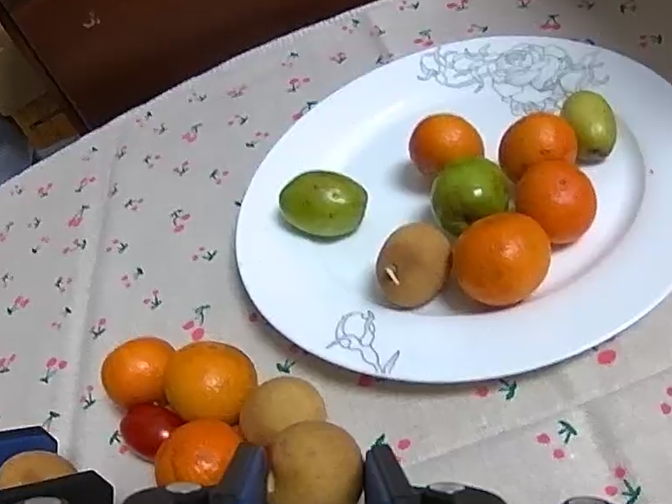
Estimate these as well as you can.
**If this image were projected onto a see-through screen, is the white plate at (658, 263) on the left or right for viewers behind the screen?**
left

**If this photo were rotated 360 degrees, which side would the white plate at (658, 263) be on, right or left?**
right

